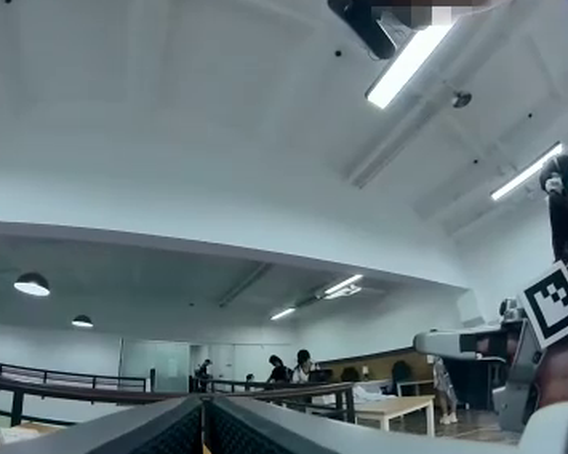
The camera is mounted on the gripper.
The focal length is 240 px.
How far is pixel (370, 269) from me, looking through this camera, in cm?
Somewhere near 280.7 cm.
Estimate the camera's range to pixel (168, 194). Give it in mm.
Maybe 1958 mm.
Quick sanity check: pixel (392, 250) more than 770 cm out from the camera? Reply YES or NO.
NO.
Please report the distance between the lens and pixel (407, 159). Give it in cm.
That's 362.6 cm.
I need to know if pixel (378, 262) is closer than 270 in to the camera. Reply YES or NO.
YES.
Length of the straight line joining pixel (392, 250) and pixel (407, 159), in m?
1.371 m
